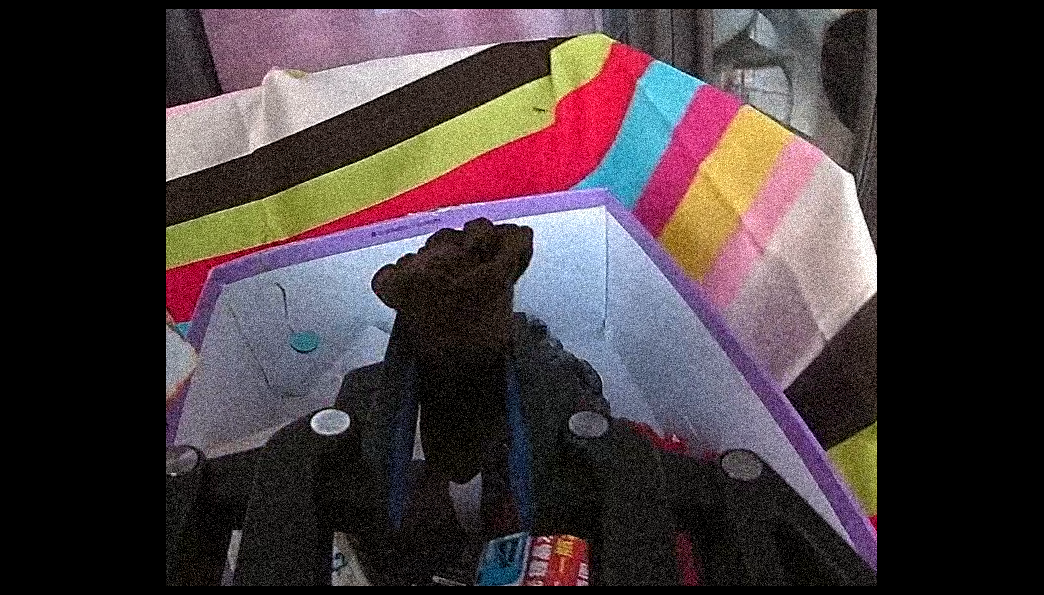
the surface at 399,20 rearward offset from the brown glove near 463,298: 354 mm
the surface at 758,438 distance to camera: 183 mm
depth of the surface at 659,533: 64 mm
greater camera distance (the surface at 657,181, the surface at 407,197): the surface at 407,197
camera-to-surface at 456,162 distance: 417 mm
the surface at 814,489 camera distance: 148 mm
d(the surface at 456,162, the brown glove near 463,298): 338 mm
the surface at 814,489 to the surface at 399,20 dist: 521 mm
